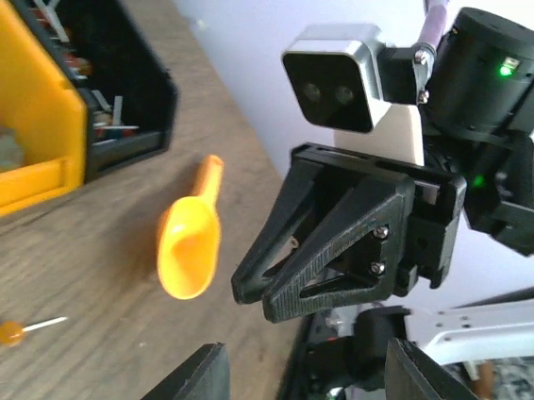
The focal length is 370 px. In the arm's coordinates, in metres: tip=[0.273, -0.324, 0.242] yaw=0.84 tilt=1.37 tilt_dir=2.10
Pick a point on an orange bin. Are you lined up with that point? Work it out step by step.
Orange bin: pixel (42, 108)
Going straight down, the gripper lands: left of the picture
Offset right in the picture: about -0.077 m (measured in the arm's xy plane; from this camera angle, the point appears right of the landing spot)
Offset up in the picture: about 0.193 m
Picture right, in the arm's axes = (cos(yaw), sin(yaw)) = (cos(0.84), sin(0.84)) = (0.667, 0.745)
Picture up, in the arm's axes = (-sin(yaw), cos(yaw)) = (-0.745, 0.667)
Move = offset right * picture right + offset up * picture up = -0.077 * (0.667, 0.745) + 0.193 * (-0.745, 0.667) = (-0.195, 0.071) m
New position = tip + move = (0.273, -0.324) + (-0.195, 0.071) = (0.078, -0.253) m
Distance to move = sqrt((-0.195)^2 + 0.071^2) = 0.208 m
Lined up (within 0.02 m)? 0.208 >= 0.02, so no
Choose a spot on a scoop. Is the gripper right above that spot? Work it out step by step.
Scoop: pixel (190, 225)
Going straight down, the gripper lands: left of the picture
Offset right in the picture: about 0.080 m
Offset up in the picture: about 0.224 m
Picture right, in the arm's axes = (cos(yaw), sin(yaw)) = (cos(0.84), sin(0.84)) = (0.667, 0.745)
Picture up, in the arm's axes = (-sin(yaw), cos(yaw)) = (-0.745, 0.667)
Move = offset right * picture right + offset up * picture up = 0.080 * (0.667, 0.745) + 0.224 * (-0.745, 0.667) = (-0.114, 0.209) m
New position = tip + move = (0.273, -0.324) + (-0.114, 0.209) = (0.159, -0.115) m
Distance to move = sqrt((-0.114)^2 + 0.209^2) = 0.238 m
Lined up (within 0.02 m)? 0.238 >= 0.02, so no
